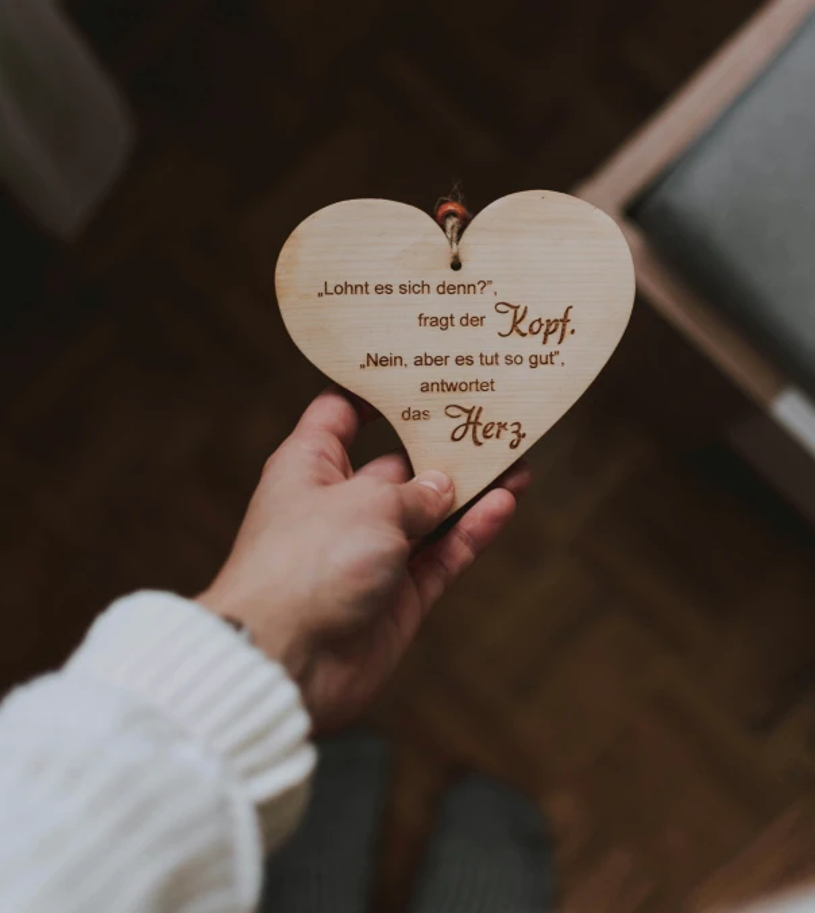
The length of the sweater sleeve cuff is about 3.7 inches.
The wooden heart ornament is roughly 5.3 inches across.
